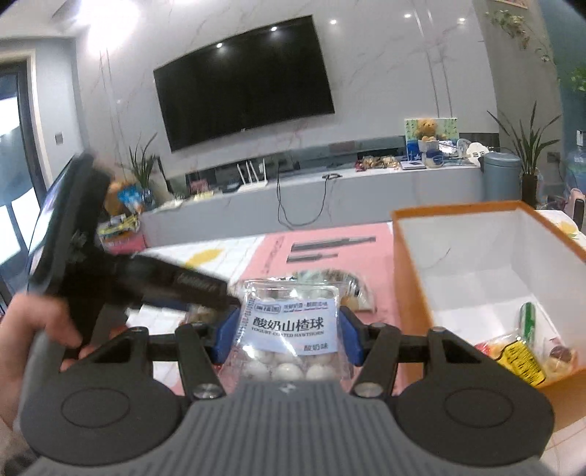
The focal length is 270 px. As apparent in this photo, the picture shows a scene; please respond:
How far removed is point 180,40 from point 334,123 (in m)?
1.308

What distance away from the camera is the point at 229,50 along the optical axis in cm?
140.8

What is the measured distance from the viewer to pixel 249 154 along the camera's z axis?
1800 millimetres

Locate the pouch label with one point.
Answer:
[289,322]

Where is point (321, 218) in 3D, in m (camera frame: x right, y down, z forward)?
(0.194, -0.170, 1.630)

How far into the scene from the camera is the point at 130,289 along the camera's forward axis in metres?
0.151

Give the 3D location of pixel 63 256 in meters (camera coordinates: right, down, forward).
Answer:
(-0.114, 0.005, 0.104)

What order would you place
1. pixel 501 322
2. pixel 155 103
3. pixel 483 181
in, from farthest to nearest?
1. pixel 155 103
2. pixel 483 181
3. pixel 501 322

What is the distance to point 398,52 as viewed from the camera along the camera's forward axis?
4.261 ft

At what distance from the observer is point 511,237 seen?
31.0cm

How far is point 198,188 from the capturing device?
6.510 ft

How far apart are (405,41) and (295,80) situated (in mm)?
772

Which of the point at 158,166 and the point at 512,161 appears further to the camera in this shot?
the point at 158,166

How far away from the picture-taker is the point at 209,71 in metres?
1.491

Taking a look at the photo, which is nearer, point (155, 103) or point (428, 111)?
point (428, 111)

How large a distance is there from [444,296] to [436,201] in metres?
1.324

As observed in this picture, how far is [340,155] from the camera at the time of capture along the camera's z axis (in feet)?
5.578

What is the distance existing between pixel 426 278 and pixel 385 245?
0.449 ft
